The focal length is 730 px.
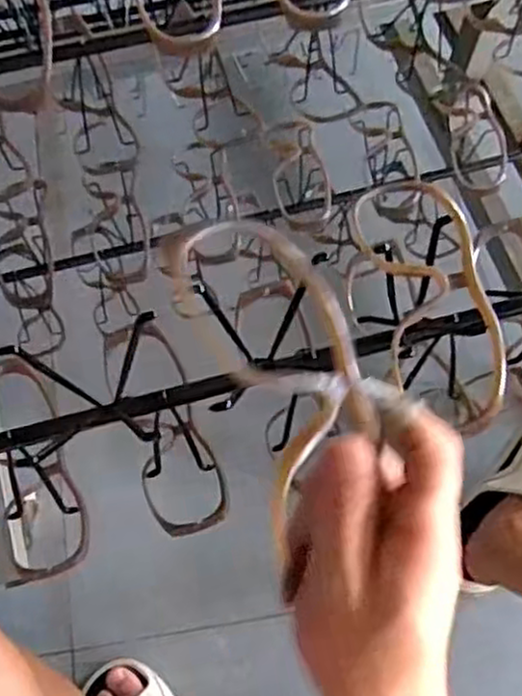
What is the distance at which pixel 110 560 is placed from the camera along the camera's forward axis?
770mm

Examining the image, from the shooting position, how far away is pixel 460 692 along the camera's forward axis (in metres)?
0.752

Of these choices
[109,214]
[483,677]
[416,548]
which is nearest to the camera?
[416,548]

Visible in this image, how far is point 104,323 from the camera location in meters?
0.766

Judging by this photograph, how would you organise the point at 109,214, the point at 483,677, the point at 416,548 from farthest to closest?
the point at 483,677, the point at 109,214, the point at 416,548

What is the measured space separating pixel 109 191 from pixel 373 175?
26.0 centimetres

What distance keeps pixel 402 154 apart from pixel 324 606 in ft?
1.779

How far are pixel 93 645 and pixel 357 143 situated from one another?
57.4 cm

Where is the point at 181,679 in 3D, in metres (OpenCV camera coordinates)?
(-0.083, 0.346, 0.757)

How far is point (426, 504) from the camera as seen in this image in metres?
0.270

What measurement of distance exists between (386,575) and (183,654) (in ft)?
1.869

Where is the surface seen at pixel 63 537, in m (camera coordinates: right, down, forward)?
(-0.209, 0.199, 0.759)

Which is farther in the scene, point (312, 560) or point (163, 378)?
point (163, 378)

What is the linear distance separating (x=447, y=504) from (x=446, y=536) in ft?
0.038

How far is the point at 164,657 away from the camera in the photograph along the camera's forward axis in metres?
0.757

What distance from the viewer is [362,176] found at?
2.398 ft

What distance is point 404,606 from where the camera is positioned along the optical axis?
25.8 cm

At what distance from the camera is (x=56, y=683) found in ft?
1.624

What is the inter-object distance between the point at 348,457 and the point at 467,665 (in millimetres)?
598

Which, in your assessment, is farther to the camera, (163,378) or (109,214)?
(163,378)

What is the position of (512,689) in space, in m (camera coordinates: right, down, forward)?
(0.254, 0.344, 0.742)

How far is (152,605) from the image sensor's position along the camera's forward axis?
2.530 feet

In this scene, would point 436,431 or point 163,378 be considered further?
point 163,378
